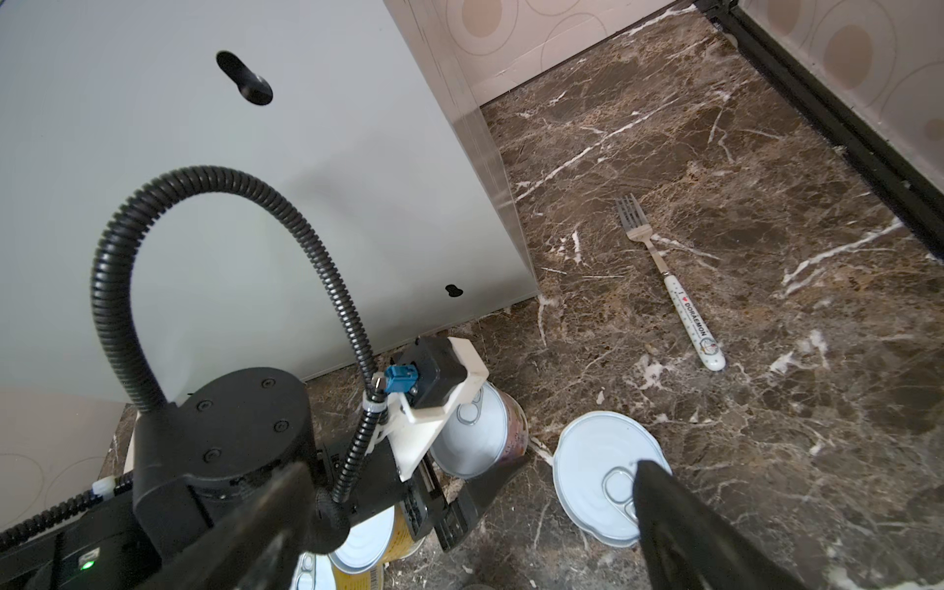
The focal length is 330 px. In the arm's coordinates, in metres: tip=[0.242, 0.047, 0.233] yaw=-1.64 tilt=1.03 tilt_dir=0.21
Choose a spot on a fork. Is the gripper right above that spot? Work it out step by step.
Fork: at (669, 285)
Spot straight below the gripper: (571, 481)
Error right in the picture ≈ 0.100 m
Error up in the picture ≈ 0.143 m
Picture right, in the arm's axes = (cos(yaw), sin(yaw)) = (cos(-1.64), sin(-1.64)) = (-0.069, -0.998)
Picture up, in the arm's axes = (-sin(yaw), cos(yaw)) = (0.998, -0.069)
Move = error right · picture right + error up · picture up = 0.100 · (-0.069, -0.998) + 0.143 · (0.998, -0.069) = (0.136, -0.110) m
New position = tip + move = (0.242, 0.047) + (0.136, -0.110) = (0.378, -0.063) m
Length of the move = √(0.136² + (-0.110)²) = 0.175 m
Lined up (within 0.02 m)? 0.175 ≥ 0.02, so no
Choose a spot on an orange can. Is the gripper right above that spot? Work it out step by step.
Orange can: at (603, 475)
Spot straight below the gripper: (571, 481)
Error right in the picture ≈ 0.022 m
Error up in the picture ≈ 0.004 m
Picture right, in the arm's axes = (cos(yaw), sin(yaw)) = (cos(-1.64), sin(-1.64)) = (-0.069, -0.998)
Picture up, in the arm's axes = (-sin(yaw), cos(yaw)) = (0.998, -0.069)
Move = error right · picture right + error up · picture up = 0.022 · (-0.069, -0.998) + 0.004 · (0.998, -0.069) = (0.002, -0.022) m
New position = tip + move = (0.242, 0.047) + (0.002, -0.022) = (0.244, 0.025) m
Length of the move = √(0.002² + (-0.022)²) = 0.022 m
Lined up (within 0.02 m)? 0.022 ≥ 0.02, so no
